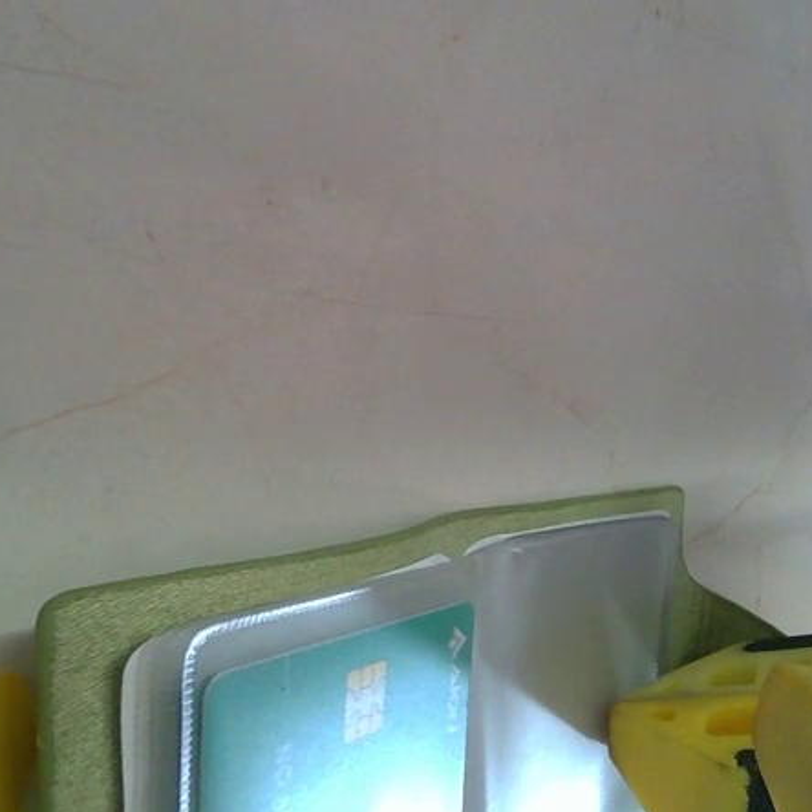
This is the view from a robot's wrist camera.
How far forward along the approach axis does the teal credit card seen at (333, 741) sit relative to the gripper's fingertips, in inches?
Approx. 0.4 inches
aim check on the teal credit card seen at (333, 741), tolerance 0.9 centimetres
No
